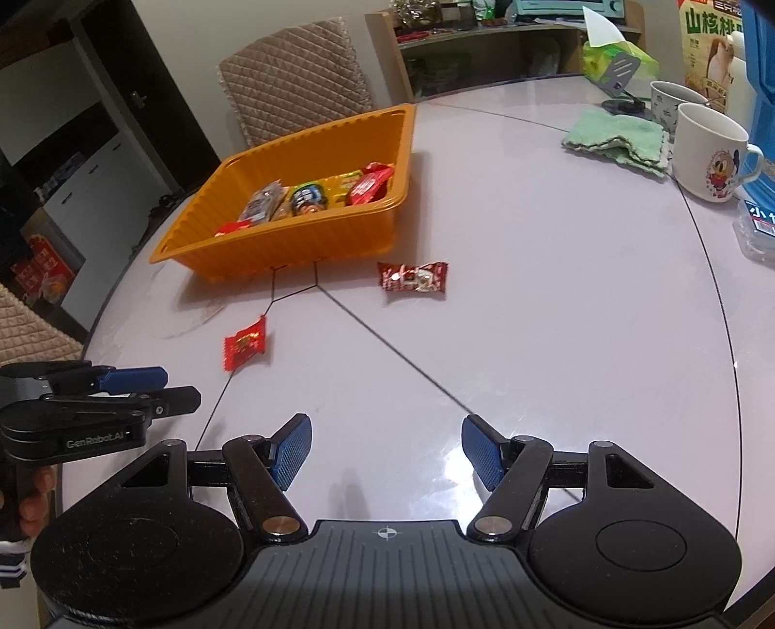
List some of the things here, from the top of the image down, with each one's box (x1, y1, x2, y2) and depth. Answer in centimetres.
- beige quilted chair: [219, 18, 372, 146]; 91.1 cm
- orange plastic basket: [150, 105, 415, 280]; 38.1 cm
- green cloth: [562, 108, 669, 178]; 28.3 cm
- red candy packet: [347, 166, 394, 205]; 30.1 cm
- yellow snack bag: [320, 170, 363, 207]; 40.5 cm
- red candy packet: [215, 219, 254, 237]; 37.3 cm
- red candy packet: [377, 262, 448, 294]; 26.6 cm
- red candy packet: [224, 315, 266, 372]; 27.7 cm

